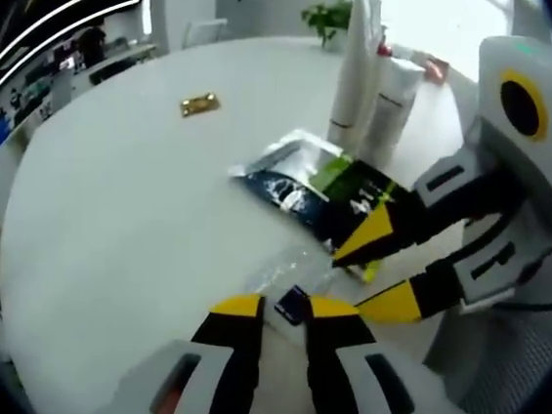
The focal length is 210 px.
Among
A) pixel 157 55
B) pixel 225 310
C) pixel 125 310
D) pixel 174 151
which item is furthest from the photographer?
pixel 157 55

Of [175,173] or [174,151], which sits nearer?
[175,173]

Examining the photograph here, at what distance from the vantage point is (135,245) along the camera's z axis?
0.481ft

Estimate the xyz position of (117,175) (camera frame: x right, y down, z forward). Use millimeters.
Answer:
(-192, -37, 196)

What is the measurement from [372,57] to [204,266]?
243 millimetres

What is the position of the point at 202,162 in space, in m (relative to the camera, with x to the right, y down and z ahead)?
(-0.079, -0.048, 0.211)

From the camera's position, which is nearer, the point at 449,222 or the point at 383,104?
the point at 449,222

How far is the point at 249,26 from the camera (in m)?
2.241

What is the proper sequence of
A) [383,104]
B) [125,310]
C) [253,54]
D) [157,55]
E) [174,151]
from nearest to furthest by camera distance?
[125,310], [383,104], [174,151], [253,54], [157,55]

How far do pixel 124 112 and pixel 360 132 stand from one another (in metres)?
0.423

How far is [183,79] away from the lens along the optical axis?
15.69 inches

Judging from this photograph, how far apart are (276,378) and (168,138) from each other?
0.284 metres

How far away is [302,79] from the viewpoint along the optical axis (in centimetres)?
39.9

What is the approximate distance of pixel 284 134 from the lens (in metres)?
0.249

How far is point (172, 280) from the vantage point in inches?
5.25

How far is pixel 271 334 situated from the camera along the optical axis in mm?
117

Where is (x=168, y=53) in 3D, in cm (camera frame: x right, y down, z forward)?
(-136.0, -191.6, 180.6)

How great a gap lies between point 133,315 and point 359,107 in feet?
0.923

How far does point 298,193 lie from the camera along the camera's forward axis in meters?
0.184

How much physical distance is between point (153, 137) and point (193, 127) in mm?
61

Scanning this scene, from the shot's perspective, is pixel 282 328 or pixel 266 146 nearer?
pixel 282 328

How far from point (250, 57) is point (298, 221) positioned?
62.8cm

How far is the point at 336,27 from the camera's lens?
625 millimetres
